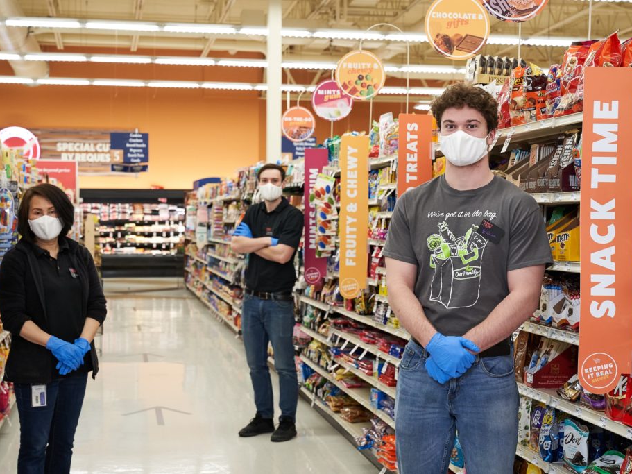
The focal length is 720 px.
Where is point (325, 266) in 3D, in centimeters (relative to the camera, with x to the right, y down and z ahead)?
(7, 23, 549)

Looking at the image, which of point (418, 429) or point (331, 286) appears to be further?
point (331, 286)

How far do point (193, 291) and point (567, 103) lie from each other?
1335 centimetres

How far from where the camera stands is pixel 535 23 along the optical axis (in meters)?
15.8

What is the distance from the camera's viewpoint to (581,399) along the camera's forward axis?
2747 mm

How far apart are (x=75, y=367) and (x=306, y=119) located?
9.67m

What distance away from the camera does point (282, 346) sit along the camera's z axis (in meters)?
5.01

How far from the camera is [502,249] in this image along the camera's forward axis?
7.08 ft

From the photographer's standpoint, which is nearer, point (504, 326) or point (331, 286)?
point (504, 326)

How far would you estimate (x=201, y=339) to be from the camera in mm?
9710

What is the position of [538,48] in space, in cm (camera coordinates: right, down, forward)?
(558, -471, 1794)

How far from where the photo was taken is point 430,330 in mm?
2166

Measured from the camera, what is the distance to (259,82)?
21.3m

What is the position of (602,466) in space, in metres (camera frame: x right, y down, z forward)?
(1.06, 0.85, 2.64)

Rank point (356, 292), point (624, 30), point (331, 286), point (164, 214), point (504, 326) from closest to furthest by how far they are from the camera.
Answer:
1. point (504, 326)
2. point (356, 292)
3. point (331, 286)
4. point (624, 30)
5. point (164, 214)

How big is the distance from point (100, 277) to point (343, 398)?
482 inches

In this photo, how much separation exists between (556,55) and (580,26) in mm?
1979

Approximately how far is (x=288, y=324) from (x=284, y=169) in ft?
7.57

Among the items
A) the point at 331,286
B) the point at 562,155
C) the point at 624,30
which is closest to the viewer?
the point at 562,155

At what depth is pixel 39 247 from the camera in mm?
3181

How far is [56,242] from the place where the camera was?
10.8ft

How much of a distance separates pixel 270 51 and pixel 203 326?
420 centimetres

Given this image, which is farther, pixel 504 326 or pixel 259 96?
pixel 259 96
